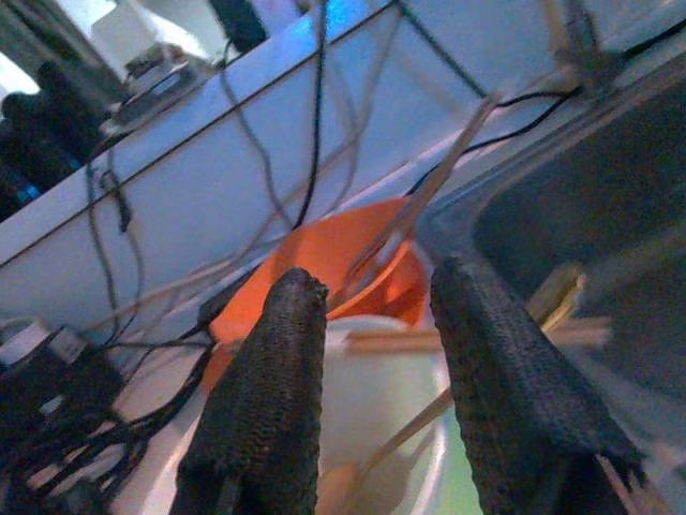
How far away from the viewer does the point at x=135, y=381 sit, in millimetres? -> Somewhere near 515 mm.
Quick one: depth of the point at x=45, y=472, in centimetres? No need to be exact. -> 42 cm from the camera.
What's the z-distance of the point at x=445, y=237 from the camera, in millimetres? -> The depth is 406 mm.
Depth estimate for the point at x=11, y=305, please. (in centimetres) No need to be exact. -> About 52 cm from the camera.
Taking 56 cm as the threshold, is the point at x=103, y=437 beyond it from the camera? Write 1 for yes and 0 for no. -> 0
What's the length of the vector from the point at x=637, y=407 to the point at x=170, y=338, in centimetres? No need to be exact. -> Roughly 49 cm in a straight line.
